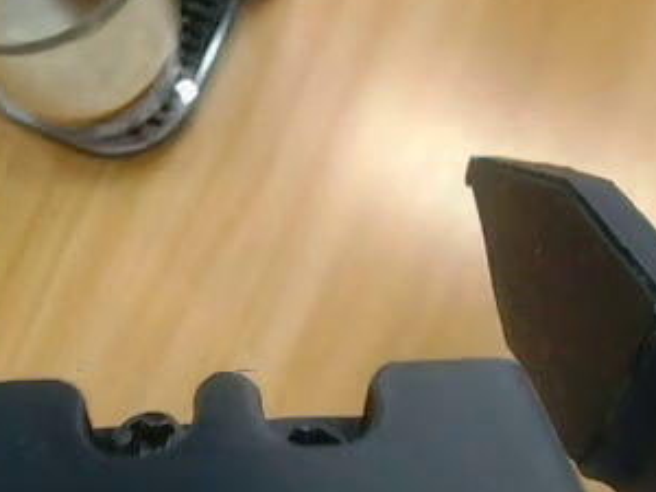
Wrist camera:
In camera coordinates, the spot at x=51, y=125 has a depth of 211 millimetres.
The distance between the camera and the spot at x=337, y=158 comes out to 251 millimetres.
Straight-line distance, the spot at x=112, y=3 to the spot at x=285, y=318: 132 millimetres.
The spot at x=337, y=158 and the spot at x=482, y=62 are 68 millimetres apart.
Relative to the camera, the spot at x=162, y=27 sits at a depth of 179 millimetres.
